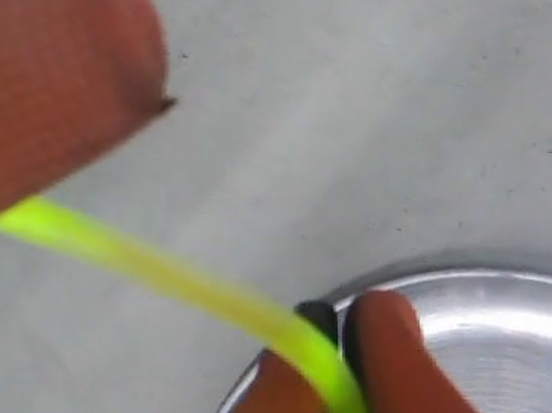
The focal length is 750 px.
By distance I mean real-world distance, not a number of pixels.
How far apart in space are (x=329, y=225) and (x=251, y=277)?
0.137ft

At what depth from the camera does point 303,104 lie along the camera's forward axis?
0.343 m

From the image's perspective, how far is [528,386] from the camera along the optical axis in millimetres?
283

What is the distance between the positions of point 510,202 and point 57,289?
215 millimetres

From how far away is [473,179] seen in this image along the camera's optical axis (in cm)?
30.8

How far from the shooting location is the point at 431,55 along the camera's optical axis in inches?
12.77

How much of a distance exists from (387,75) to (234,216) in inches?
3.71

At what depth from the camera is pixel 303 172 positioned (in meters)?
0.337

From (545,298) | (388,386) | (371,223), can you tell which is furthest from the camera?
(371,223)

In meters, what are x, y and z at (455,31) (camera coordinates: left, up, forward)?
(-0.079, 0.078, 0.322)

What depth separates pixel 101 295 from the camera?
362mm

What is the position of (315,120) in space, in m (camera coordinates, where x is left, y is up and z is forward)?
(-0.018, 0.039, 0.339)

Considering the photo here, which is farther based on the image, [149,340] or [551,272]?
[149,340]

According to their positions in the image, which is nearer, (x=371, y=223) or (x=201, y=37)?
(x=371, y=223)

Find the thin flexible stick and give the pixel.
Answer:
(161,266)

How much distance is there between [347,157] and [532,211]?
0.083 meters

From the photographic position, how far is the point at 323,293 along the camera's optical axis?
32.3cm

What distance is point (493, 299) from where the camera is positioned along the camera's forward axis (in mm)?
289
